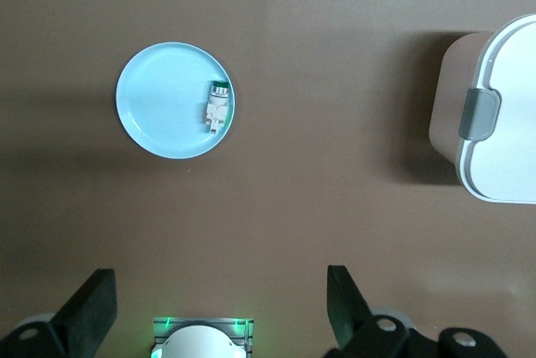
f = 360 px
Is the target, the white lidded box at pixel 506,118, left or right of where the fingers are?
Right, judging by the image.
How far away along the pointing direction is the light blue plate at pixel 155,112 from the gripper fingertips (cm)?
Close to 42.1 cm.
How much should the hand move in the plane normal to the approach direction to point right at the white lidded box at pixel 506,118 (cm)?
Go 33.0 cm right and 6.4 cm up.
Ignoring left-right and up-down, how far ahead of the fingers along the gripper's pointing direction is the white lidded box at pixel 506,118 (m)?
0.279 m ahead.
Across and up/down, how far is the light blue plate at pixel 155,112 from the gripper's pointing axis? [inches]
Move 5.4 in left and 2.7 in up.
